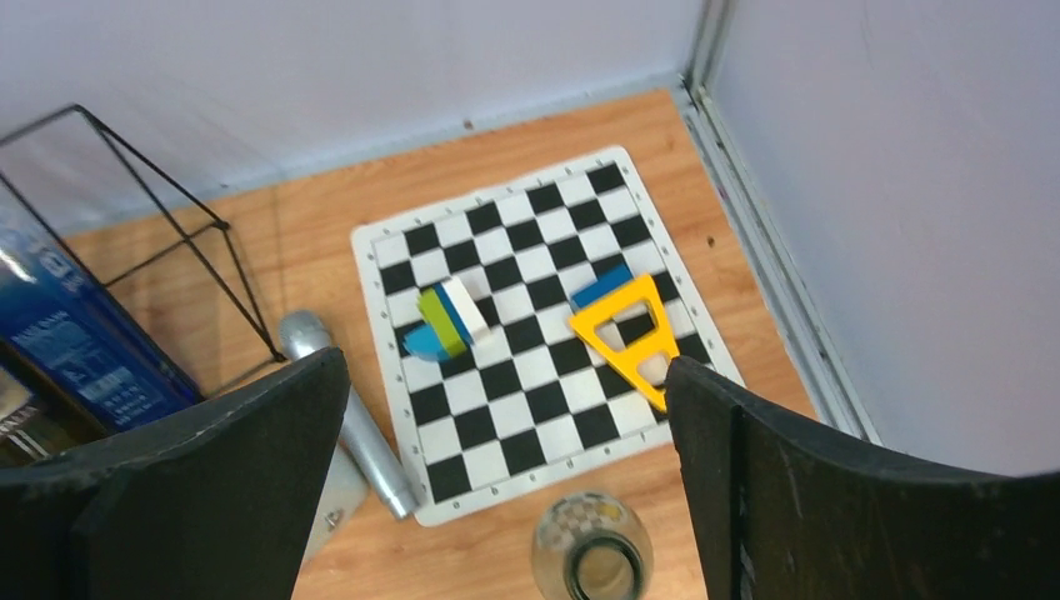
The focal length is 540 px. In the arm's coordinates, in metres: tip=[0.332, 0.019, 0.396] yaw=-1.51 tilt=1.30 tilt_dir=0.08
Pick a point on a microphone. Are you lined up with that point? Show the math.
Microphone: at (303, 331)
Going straight down, the gripper lands at: (550, 484)
Offset right in the picture ≈ -0.240 m
Offset up in the picture ≈ 0.139 m
Picture right, in the arm's axes = (cos(yaw), sin(yaw)) = (cos(-1.51), sin(-1.51)) = (0.061, -0.998)
Picture up, in the arm's axes = (-sin(yaw), cos(yaw)) = (0.998, 0.061)
Move = offset right · picture right + offset up · picture up = -0.240 · (0.061, -0.998) + 0.139 · (0.998, 0.061) = (0.124, 0.248) m
Goal = tip + move = (0.332, 0.019) + (0.124, 0.248) = (0.456, 0.267) m
Distance to move = √(0.124² + 0.248²) = 0.277 m
Lined up (within 0.02 m)? 0.277 ≥ 0.02, so no
